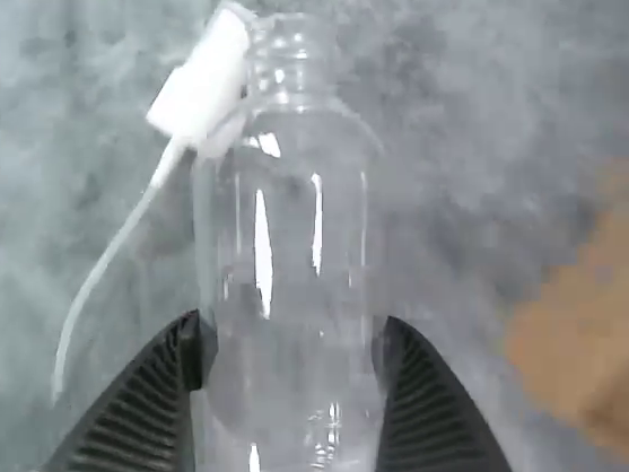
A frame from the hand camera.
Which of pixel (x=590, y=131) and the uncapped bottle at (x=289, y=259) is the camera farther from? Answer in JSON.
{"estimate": "pixel (x=590, y=131)"}
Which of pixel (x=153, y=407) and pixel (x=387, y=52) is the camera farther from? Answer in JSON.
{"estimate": "pixel (x=387, y=52)"}
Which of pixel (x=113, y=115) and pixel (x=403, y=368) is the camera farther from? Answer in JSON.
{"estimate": "pixel (x=113, y=115)"}
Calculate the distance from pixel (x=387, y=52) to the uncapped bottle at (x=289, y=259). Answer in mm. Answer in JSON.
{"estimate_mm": 80}
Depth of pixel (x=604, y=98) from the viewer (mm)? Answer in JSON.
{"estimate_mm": 170}
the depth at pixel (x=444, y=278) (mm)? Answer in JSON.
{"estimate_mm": 179}
